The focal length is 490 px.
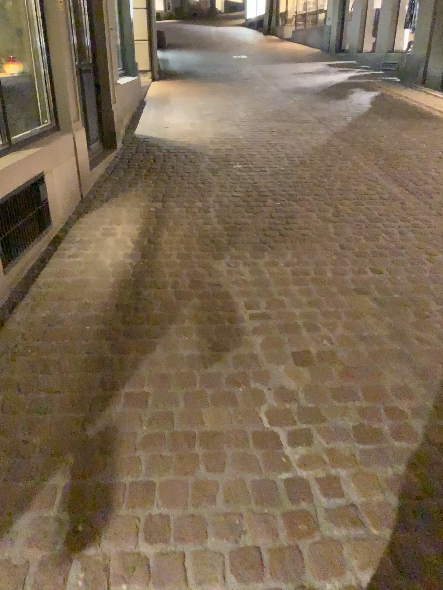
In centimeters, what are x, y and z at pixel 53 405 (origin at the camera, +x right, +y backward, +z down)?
(-60, -175, 42)

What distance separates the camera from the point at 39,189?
108 inches

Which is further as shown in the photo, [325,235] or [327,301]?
[325,235]

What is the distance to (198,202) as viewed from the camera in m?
3.59

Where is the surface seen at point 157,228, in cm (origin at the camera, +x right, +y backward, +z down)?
(-41, -317, -39)

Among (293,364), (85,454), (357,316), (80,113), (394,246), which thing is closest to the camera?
(85,454)

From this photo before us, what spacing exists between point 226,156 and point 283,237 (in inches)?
73.1

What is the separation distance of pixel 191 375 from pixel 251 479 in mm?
527

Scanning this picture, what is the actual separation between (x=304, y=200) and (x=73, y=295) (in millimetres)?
1969

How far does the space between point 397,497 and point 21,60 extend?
108 inches

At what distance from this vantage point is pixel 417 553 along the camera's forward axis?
131 centimetres

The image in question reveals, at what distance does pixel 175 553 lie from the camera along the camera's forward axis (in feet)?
4.23

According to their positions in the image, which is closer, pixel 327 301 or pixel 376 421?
pixel 376 421

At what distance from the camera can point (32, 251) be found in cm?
267

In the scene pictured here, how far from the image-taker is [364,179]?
13.7ft

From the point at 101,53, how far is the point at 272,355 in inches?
140

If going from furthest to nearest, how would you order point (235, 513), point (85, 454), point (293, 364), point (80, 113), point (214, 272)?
point (80, 113)
point (214, 272)
point (293, 364)
point (85, 454)
point (235, 513)

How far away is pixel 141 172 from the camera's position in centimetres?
420

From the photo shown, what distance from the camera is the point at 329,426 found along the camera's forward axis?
170cm

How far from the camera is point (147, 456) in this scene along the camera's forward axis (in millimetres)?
1564

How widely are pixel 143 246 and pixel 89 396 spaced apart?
4.28ft

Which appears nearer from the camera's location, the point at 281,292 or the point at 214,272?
the point at 281,292

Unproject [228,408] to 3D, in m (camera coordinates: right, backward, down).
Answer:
(0.03, -1.77, 0.43)
